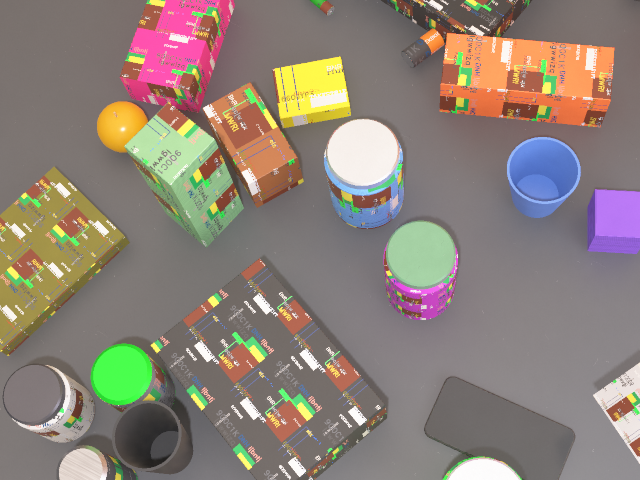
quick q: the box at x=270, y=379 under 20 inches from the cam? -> Nope
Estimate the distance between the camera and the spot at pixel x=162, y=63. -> About 50.4 inches
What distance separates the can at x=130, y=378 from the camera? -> About 42.8 inches
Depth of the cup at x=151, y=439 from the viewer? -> About 46.2 inches
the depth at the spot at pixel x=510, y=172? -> About 46.9 inches
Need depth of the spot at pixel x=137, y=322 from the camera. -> About 48.6 inches
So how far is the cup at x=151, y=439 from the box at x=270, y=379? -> About 6.7 inches
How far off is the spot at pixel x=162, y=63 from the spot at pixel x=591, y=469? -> About 27.4 inches
